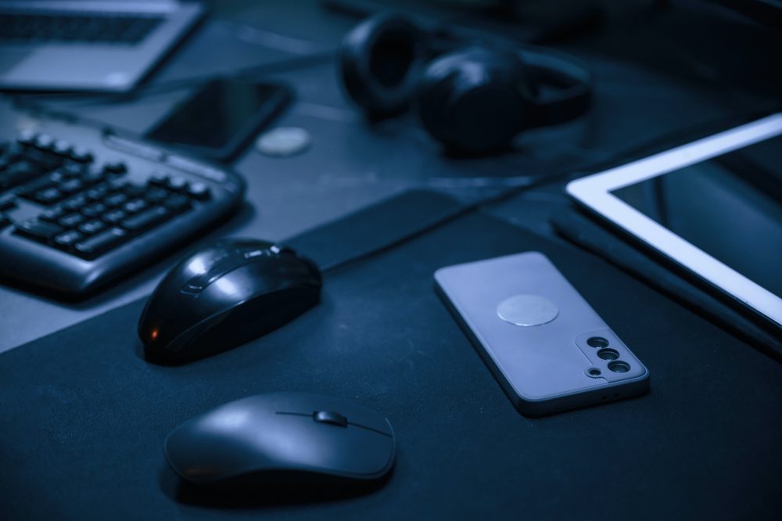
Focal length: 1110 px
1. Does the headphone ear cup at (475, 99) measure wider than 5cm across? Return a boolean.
true
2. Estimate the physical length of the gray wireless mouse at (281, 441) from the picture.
around 10.7cm
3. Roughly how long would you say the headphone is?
around 17.7cm
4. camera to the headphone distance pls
around 74.8cm
